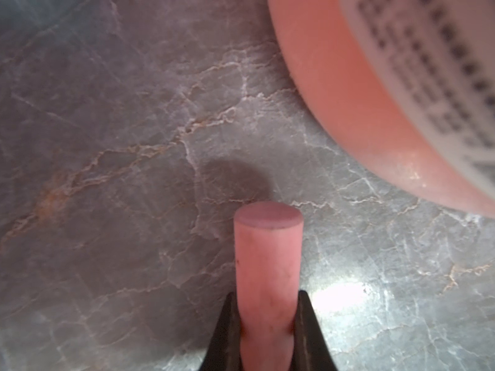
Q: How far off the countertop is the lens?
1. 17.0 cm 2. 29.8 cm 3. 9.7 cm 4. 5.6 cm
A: 3
